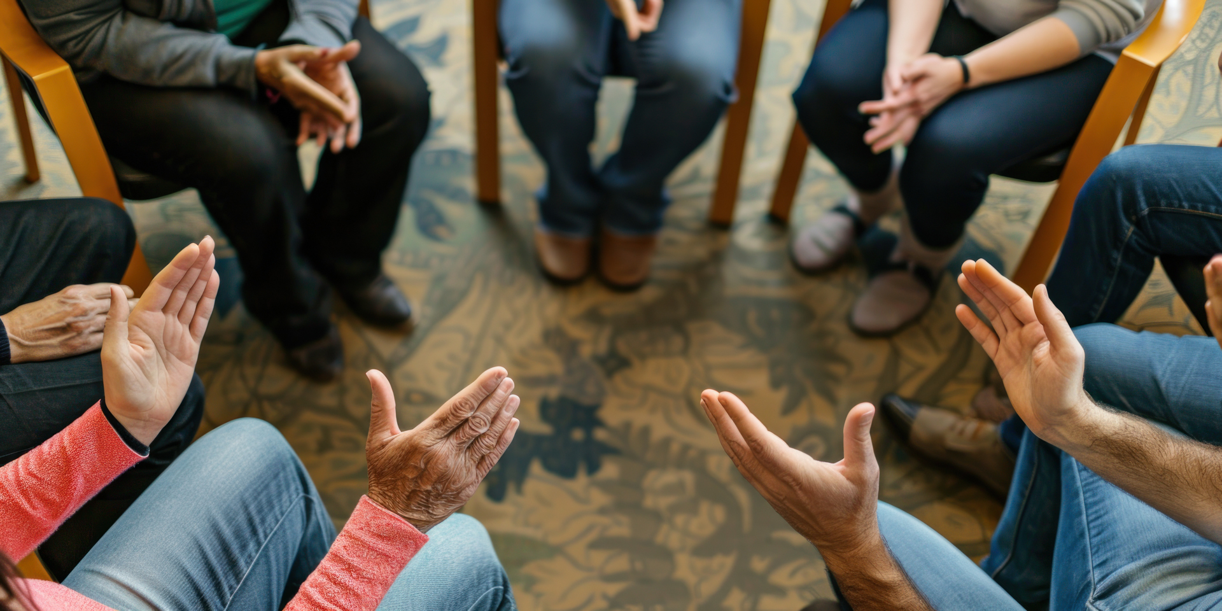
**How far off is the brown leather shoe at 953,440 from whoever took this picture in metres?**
1.25 meters

